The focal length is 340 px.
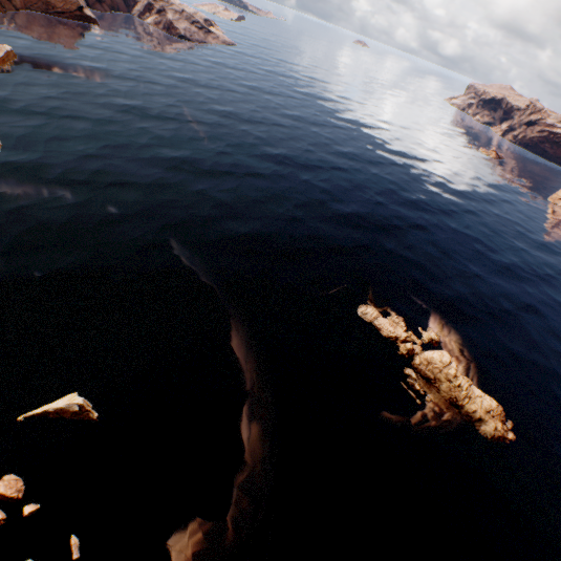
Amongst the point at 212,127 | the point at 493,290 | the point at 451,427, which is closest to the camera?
the point at 451,427

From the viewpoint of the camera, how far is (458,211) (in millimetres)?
66712

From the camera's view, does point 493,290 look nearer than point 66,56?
Yes

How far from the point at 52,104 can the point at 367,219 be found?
5276 cm

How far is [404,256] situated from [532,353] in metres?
19.3

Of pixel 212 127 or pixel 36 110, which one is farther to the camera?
pixel 212 127

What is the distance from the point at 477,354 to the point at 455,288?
11.4m

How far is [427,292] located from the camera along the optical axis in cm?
4289

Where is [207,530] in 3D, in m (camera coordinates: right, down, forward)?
(-4.22, 14.36, 19.38)

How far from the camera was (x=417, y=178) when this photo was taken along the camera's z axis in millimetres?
74621

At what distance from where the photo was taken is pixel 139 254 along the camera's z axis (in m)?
34.3

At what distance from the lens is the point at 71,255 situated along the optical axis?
31.9m

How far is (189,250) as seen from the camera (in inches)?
1450

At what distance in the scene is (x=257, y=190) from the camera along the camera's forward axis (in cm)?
5084

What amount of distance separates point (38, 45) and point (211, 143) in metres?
47.9

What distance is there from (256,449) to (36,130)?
50757mm

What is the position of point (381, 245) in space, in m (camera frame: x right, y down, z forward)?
(14.65, -5.06, 48.43)

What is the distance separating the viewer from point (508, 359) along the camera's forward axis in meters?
37.3

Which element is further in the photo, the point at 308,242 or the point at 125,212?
the point at 308,242

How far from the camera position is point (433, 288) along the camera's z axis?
43773 millimetres

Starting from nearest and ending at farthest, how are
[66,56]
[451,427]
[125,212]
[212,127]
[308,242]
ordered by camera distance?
[451,427]
[125,212]
[308,242]
[212,127]
[66,56]

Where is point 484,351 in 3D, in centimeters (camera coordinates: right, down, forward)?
(2304, 800, 3721)

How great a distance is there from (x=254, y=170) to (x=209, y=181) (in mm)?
9747
